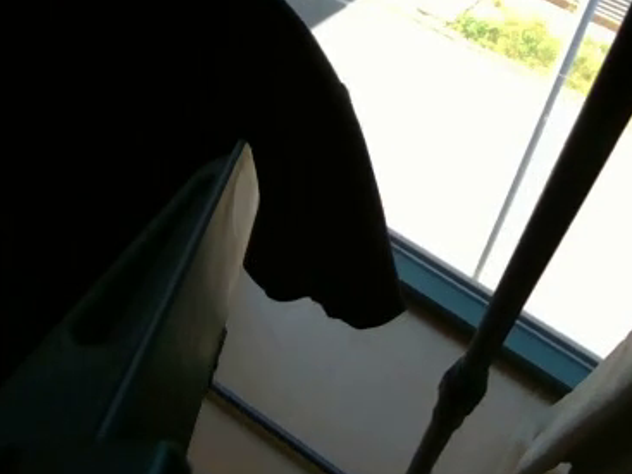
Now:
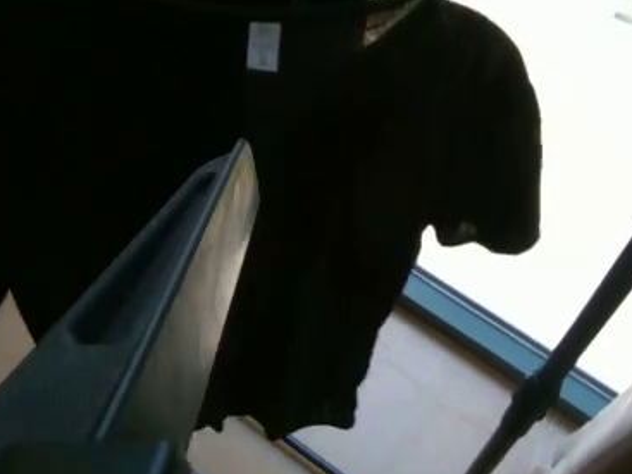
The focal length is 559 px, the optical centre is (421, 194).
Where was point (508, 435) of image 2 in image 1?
[442, 428]
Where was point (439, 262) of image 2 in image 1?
[418, 233]
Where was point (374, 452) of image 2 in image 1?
[348, 429]
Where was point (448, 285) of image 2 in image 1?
[427, 256]
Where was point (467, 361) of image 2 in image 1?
[446, 333]
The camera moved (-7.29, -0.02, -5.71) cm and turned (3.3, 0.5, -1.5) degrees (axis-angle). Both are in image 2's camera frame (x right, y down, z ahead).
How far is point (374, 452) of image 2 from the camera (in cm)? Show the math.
Match in image 1: (348, 429)
Lens distortion: small
Corrected for the turn = (348, 429) rotated by (-3.3, -0.5, 1.5) degrees = (334, 466)
Parallax in x = 334 − 374 = -40 px
Pixels from centre = 334 − 421 = -87 px
Depth = (focal length × move right − pixels from centre × move ahead) ÷ parallax = (559 × (-7.29) − (-87) × (-5.71)) ÷ (-40) = (-4075.11 − 496.77) ÷ (-40) = -4571.88 ÷ (-40) = 114.3 cm
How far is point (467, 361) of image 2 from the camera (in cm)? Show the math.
Match in image 1: (446, 333)
Lens distortion: small
Corrected for the turn = (446, 333) rotated by (-3.3, -0.5, 1.5) degrees = (437, 368)
Parallax in x = 437 − 467 = -30 px
Pixels from centre = 437 − 421 = 16 px
Depth = (focal length × move right − pixels from centre × move ahead) ÷ parallax = (559 × (-7.29) − 16 × (-5.71)) ÷ (-30) = (-4075.11 − (-91.36)) ÷ (-30) = -3983.75 ÷ (-30) = 132.8 cm
